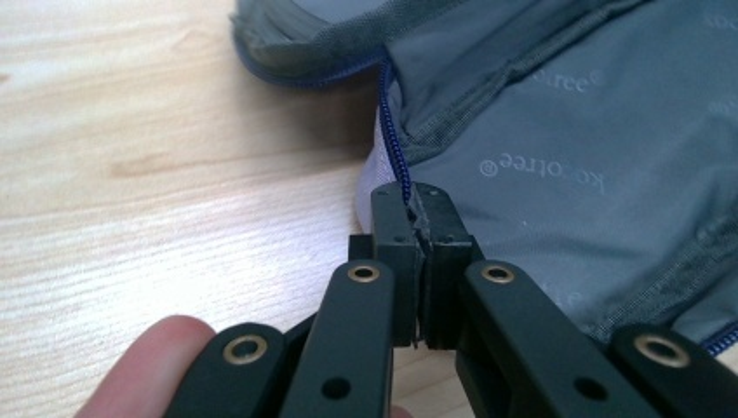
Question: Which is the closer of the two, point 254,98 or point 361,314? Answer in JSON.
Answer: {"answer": "point 361,314"}

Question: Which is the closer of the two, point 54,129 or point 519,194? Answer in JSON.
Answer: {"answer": "point 519,194"}

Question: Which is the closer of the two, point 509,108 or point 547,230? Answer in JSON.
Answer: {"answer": "point 547,230"}

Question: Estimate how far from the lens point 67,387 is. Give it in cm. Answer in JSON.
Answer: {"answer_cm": 11.1}

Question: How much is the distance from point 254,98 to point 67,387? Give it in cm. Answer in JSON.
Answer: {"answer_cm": 11.7}

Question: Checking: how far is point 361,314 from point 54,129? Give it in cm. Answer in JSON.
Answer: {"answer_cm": 14.9}

